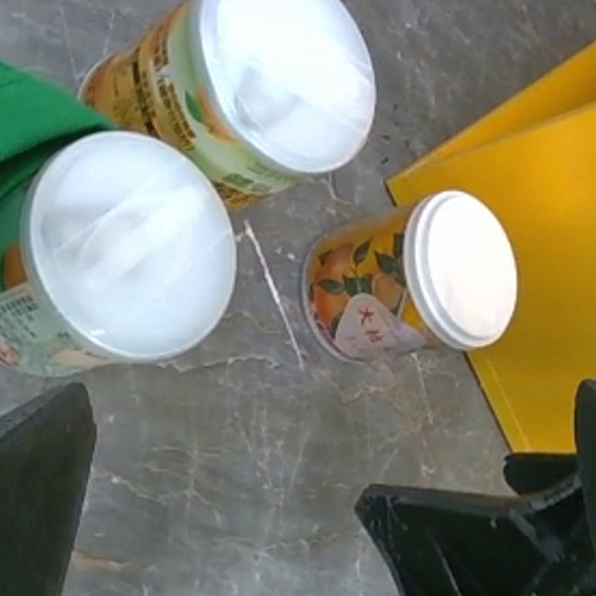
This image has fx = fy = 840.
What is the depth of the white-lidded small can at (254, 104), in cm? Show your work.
True size ~ 6.7 cm
Edges: (178, 9), (311, 175)
Apparent size = sqrt((311 - 178)**2 + (175 - 9)**2) = 213 px
Depth = focal length * true size / apparent size = 840 * 6.7 / 213 = 26.4 cm
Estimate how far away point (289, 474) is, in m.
0.355
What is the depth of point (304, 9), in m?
0.285
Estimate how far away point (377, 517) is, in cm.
29.6
